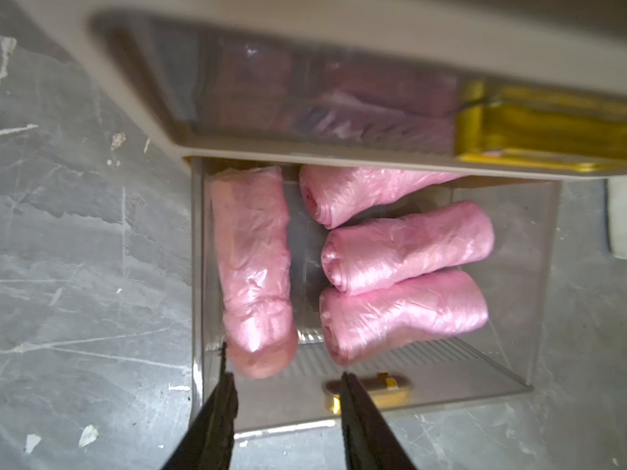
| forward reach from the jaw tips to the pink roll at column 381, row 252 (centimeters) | 6.6 |
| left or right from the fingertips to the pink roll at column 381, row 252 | right |
